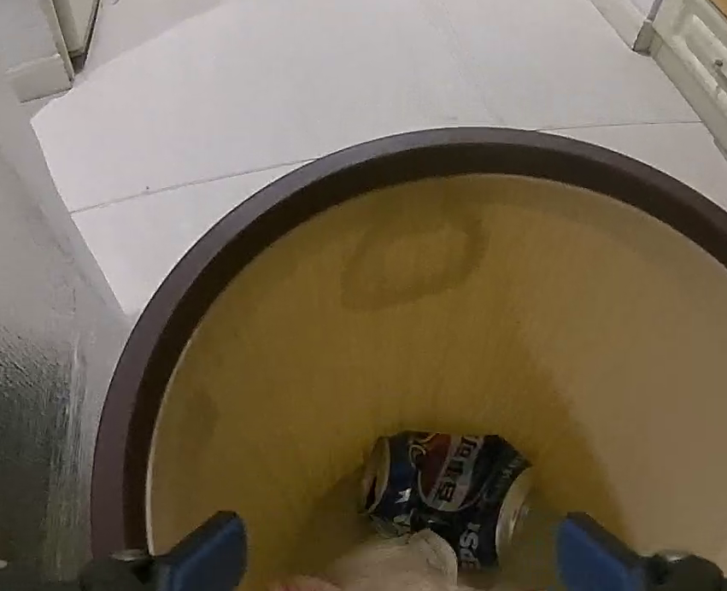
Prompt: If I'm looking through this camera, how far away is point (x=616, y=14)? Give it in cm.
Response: 115.2

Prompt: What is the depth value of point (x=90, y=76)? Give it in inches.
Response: 39.4

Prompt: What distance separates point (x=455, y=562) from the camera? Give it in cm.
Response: 34.1

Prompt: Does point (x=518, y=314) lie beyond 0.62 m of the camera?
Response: No.

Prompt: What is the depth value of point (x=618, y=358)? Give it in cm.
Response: 28.7

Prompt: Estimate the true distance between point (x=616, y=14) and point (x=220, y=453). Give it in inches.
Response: 49.8

